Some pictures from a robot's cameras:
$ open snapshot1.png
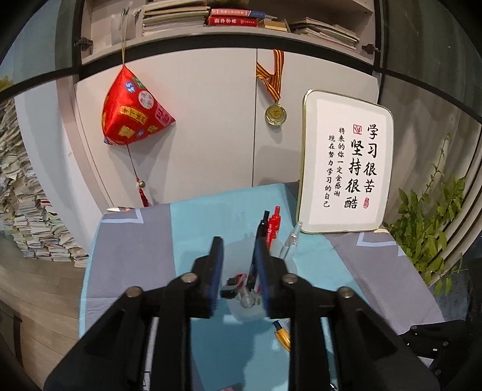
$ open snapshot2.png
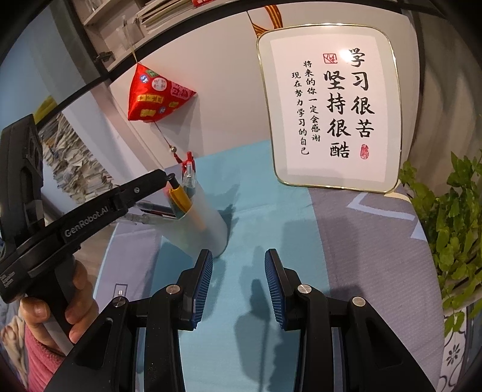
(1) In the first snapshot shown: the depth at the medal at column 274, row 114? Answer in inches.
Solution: 20 in.
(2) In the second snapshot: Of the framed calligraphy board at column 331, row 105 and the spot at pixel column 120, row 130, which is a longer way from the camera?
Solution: The spot at pixel column 120, row 130, it's more distant.
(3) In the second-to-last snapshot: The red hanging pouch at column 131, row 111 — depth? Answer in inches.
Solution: Roughly 12 in.
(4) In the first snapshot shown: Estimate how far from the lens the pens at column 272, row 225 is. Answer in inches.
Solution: Estimated at 7 in.
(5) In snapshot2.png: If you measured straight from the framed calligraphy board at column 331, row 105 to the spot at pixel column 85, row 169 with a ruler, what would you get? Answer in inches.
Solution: 48 in or so.
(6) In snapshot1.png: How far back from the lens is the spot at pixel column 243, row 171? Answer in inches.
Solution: Roughly 24 in from the viewpoint.
